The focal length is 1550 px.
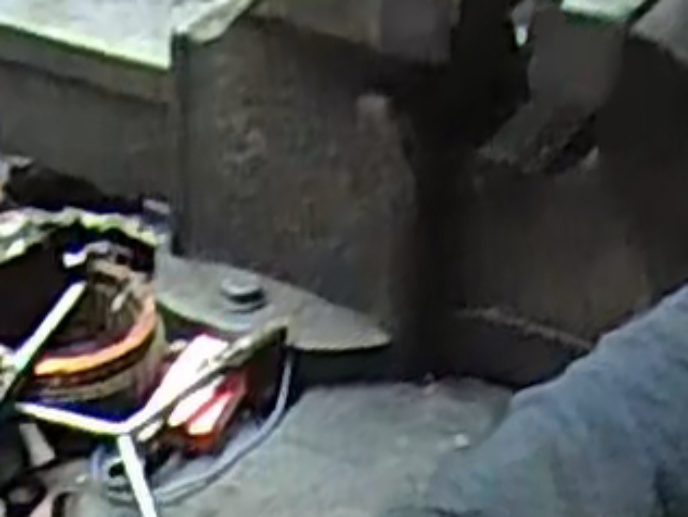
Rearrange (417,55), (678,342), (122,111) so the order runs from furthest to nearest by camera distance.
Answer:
(122,111), (417,55), (678,342)

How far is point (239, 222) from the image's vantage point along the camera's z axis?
97.3 cm

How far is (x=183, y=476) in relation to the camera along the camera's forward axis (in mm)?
857

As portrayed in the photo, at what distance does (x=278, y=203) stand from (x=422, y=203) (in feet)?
0.32

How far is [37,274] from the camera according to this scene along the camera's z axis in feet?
3.05

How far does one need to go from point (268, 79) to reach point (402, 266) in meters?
0.14

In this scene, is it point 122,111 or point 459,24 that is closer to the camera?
point 459,24

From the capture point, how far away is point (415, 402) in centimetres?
91.7

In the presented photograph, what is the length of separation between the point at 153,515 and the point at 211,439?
0.217 feet

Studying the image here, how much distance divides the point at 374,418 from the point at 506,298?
0.10 meters

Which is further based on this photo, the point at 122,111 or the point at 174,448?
the point at 122,111

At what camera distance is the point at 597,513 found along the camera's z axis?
1.261 ft

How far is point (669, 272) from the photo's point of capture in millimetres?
905

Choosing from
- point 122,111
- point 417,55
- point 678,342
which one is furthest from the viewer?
point 122,111

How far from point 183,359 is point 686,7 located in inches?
13.24

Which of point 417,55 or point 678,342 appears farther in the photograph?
point 417,55

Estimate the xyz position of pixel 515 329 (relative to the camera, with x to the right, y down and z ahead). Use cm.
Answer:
(9.7, 4.1, 89.6)

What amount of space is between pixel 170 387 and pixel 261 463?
0.07 meters

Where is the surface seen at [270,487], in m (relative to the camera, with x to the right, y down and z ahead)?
(-0.041, 0.130, 0.874)

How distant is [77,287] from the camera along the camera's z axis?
900 millimetres

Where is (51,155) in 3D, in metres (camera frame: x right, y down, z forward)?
(-0.202, -0.072, 1.062)

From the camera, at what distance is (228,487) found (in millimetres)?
864

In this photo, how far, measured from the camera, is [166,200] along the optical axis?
100.7 centimetres
